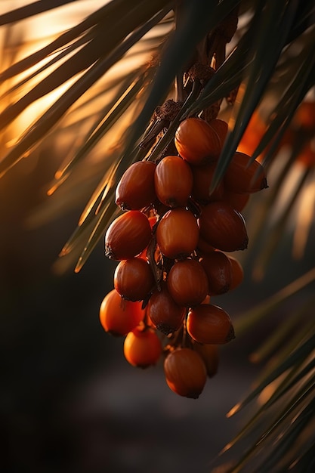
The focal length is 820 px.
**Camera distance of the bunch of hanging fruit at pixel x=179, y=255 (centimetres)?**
56.3 centimetres

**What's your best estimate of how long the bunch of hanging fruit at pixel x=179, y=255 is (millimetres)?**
190 millimetres

